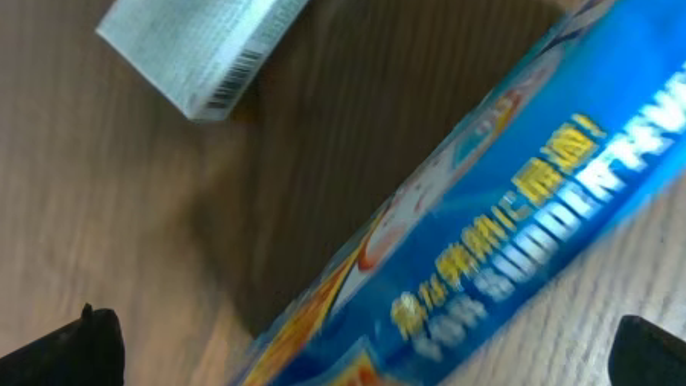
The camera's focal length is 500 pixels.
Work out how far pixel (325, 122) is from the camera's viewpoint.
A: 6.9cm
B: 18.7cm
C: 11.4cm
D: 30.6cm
B
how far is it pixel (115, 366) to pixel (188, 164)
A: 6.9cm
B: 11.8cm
B
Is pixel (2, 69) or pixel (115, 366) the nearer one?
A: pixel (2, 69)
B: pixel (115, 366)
B
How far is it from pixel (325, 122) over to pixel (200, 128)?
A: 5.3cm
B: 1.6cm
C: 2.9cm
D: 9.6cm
A
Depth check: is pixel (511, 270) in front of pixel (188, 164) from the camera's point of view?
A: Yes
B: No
A
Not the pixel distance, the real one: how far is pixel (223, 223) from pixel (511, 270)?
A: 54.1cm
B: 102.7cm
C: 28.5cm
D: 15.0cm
D
